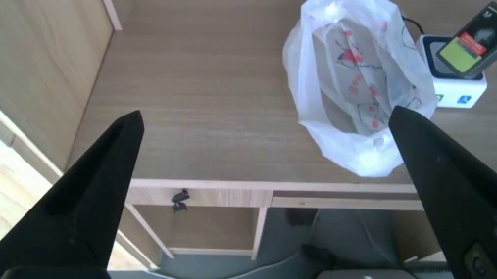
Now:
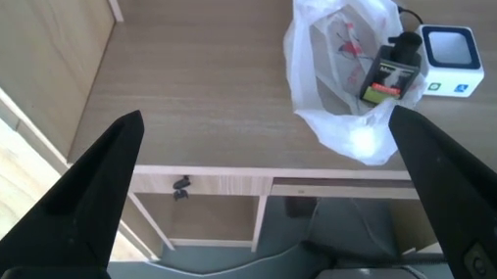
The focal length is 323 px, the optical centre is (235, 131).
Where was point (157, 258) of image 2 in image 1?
[156, 267]
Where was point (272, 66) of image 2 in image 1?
[272, 75]
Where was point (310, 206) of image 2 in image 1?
[310, 213]
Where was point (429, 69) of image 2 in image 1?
[432, 79]
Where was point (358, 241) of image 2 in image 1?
[359, 249]
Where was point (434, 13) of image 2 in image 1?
[436, 22]
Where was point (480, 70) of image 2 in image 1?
[483, 82]
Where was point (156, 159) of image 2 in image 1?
[154, 172]
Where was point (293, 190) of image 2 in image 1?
[294, 202]
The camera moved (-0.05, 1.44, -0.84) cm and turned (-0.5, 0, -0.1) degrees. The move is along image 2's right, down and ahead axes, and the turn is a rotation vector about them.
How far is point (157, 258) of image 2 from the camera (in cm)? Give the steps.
Match in image 1: (156, 267)
Lens distortion: small
Without the rotation = (156, 267) rotated by (0.5, 0, 0.1) degrees = (156, 264)
Shift in y = 264 - 258 = 6 px, too small to triangulate
Estimated depth ≈ 102.8 cm
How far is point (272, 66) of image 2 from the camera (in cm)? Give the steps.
Match in image 1: (272, 75)
Lens distortion: small
Without the rotation = (272, 75) rotated by (0.5, 0, 0.1) degrees = (272, 72)
Shift in y = 72 - 66 = 6 px, too small to triangulate
Estimated depth ≈ 57.9 cm
